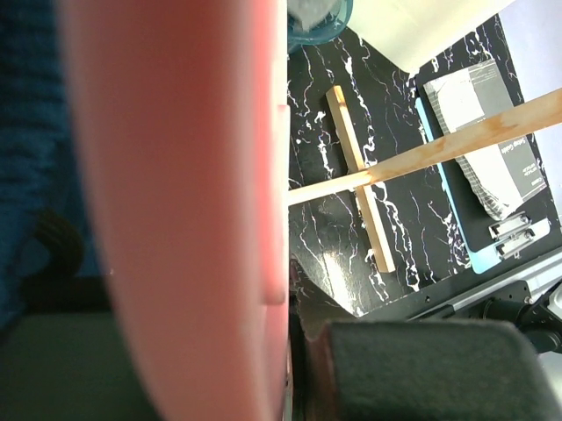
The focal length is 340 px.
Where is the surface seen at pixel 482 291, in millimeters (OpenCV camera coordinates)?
(331, 129, 560)

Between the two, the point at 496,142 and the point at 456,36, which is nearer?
the point at 496,142

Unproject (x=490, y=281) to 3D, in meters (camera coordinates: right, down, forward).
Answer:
(0.354, 0.115, 0.576)

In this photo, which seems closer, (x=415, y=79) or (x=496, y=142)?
(x=496, y=142)

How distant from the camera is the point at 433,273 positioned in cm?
53.2

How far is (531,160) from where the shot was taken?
0.63 metres

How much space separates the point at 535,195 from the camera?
0.64 meters

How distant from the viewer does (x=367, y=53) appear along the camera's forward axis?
1.760ft

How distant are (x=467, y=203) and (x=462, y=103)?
0.17 metres

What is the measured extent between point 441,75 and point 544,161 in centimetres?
28.5

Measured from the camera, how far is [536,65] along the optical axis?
673mm

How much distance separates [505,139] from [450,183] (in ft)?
0.97

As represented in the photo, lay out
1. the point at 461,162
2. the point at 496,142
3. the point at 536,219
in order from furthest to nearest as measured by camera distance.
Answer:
the point at 536,219
the point at 461,162
the point at 496,142

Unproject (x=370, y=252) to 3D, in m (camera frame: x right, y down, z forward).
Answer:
(0.127, 0.055, 0.494)

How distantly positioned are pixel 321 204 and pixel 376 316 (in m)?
0.18

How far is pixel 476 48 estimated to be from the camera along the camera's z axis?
2.081ft

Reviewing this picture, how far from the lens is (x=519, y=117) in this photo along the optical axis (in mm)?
268

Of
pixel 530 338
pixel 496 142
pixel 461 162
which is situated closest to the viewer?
pixel 496 142

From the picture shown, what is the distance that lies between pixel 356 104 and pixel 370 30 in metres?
0.12

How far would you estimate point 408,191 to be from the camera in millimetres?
532

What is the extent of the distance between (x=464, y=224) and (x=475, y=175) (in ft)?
0.27

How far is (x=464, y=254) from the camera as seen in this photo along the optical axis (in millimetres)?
560
